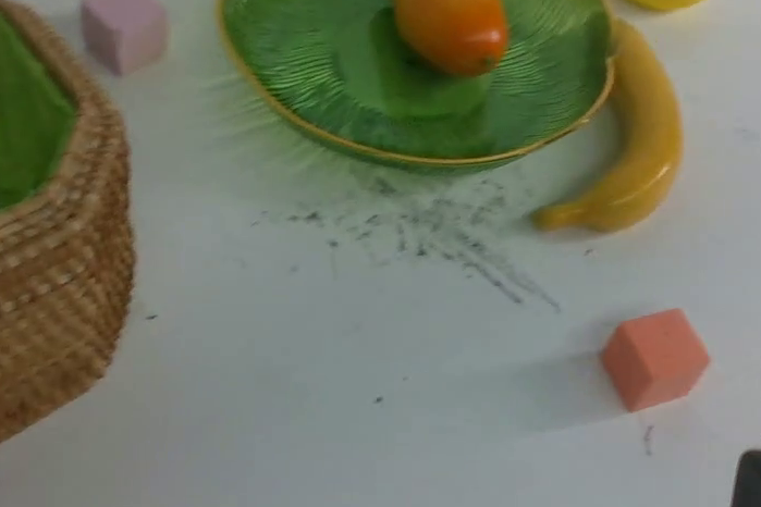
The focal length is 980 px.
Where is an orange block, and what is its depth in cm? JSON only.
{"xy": [655, 359], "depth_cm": 48.8}
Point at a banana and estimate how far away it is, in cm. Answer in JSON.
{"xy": [626, 193], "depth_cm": 55.7}
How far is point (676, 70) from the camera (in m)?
0.692
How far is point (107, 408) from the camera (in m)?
0.460
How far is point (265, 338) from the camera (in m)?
0.501
